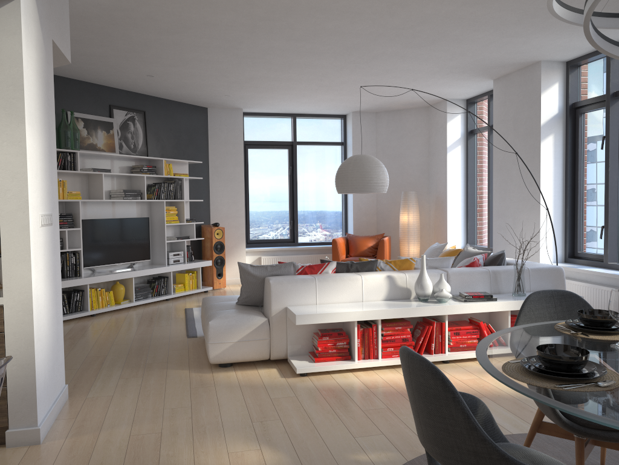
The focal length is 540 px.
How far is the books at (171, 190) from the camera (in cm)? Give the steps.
Endpoints: (175, 179), (175, 199)
Real size ≈ 29.8 cm
Size in pixels = 199 - 179 = 20 px
Depth = focal length * real size / size in pixels = 540 * 29.8 / 20 = 804.6 cm
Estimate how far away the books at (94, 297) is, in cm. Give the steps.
Endpoints: (93, 287), (95, 309)
Real size ≈ 27.9 cm
Size in pixels = sqrt((95 - 93)^2 + (309 - 287)^2) = 22 px
Depth = focal length * real size / size in pixels = 540 * 27.9 / 22 = 684.8 cm
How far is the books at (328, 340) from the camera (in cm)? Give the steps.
Endpoints: (313, 340), (349, 340)
Real size ≈ 29.9 cm
Size in pixels = 349 - 313 = 36 px
Depth = focal length * real size / size in pixels = 540 * 29.9 / 36 = 448.5 cm
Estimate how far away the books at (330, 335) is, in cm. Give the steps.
Endpoints: (313, 337), (347, 335)
Real size ≈ 28.3 cm
Size in pixels = sqrt((347 - 313)^2 + (337 - 335)^2) = 34 px
Depth = focal length * real size / size in pixels = 540 * 28.3 / 34 = 449.5 cm
